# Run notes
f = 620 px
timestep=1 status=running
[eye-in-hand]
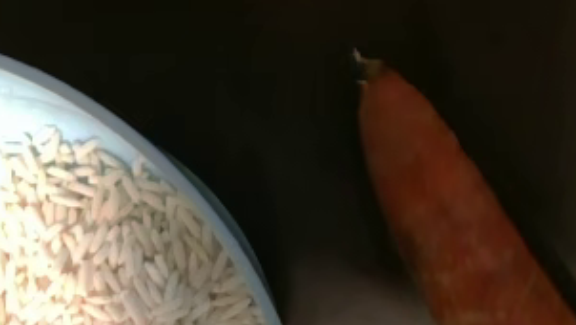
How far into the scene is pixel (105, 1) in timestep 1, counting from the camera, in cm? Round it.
13

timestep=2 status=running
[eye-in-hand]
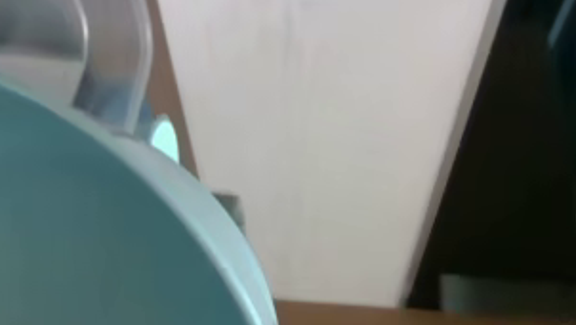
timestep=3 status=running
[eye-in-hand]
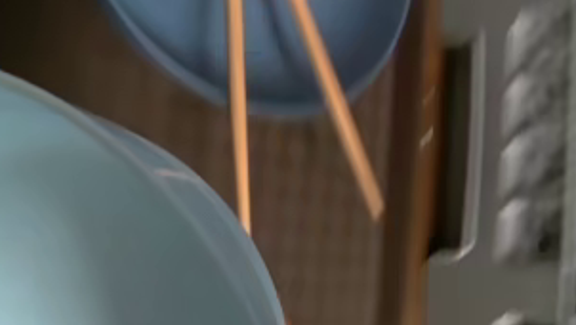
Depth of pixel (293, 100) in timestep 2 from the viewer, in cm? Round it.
77

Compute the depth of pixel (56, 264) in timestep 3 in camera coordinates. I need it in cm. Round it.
12

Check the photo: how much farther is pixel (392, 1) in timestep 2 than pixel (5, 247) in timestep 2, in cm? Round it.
52

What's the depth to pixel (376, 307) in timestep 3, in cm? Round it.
39

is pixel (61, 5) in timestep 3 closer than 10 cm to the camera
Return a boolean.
False

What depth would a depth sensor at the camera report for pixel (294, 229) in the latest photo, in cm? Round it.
36

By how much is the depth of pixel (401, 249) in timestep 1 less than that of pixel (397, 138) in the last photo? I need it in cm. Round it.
30

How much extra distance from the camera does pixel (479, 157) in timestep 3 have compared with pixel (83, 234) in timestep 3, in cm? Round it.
29

